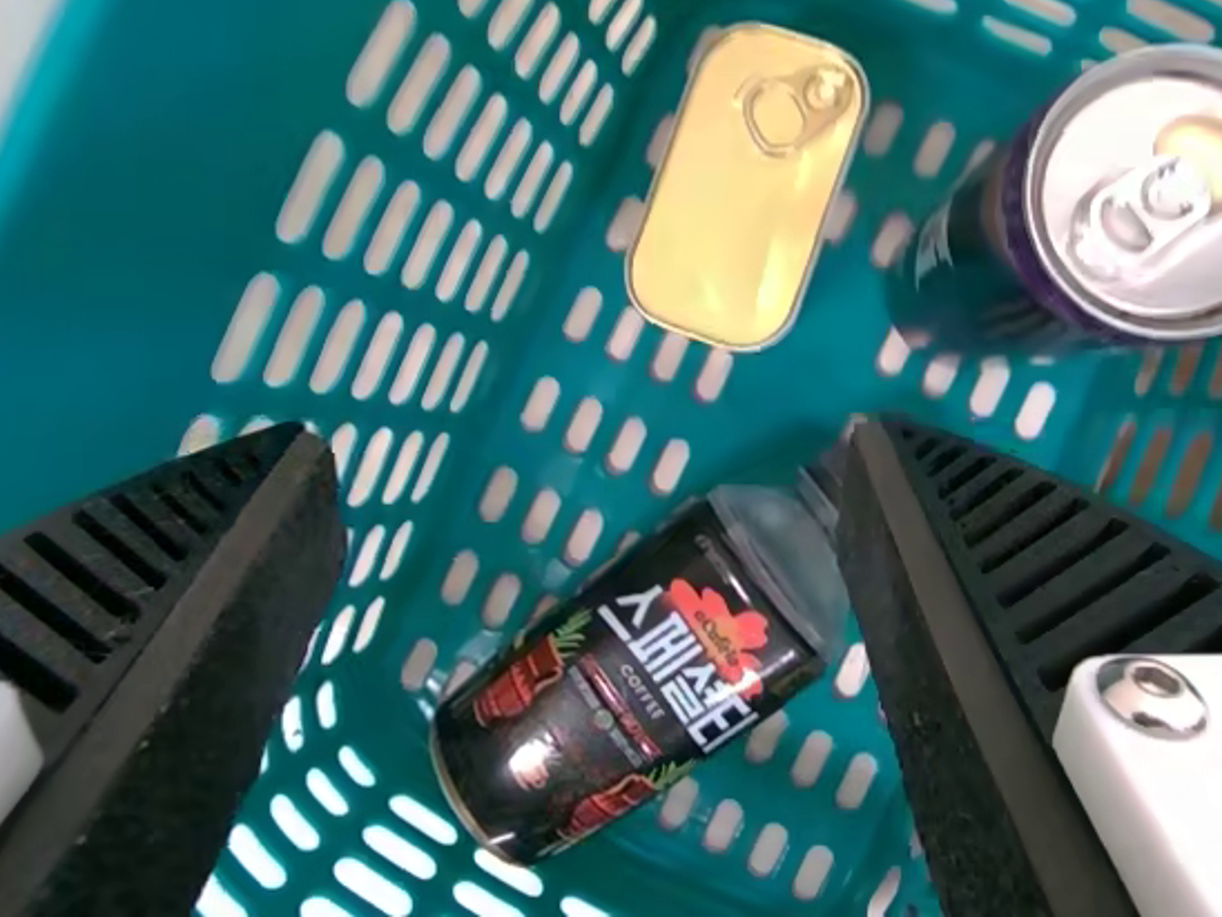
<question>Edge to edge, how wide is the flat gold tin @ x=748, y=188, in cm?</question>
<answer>5.4 centimeters</answer>
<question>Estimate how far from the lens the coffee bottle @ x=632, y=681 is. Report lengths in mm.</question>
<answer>252 millimeters</answer>
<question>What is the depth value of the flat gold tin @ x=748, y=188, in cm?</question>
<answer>27.2 centimeters</answer>
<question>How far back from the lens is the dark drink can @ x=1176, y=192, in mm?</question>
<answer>163 millimeters</answer>
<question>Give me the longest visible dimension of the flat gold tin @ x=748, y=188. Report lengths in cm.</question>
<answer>10.1 centimeters</answer>
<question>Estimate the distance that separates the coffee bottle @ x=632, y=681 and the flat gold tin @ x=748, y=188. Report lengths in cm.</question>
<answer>15.3 centimeters</answer>
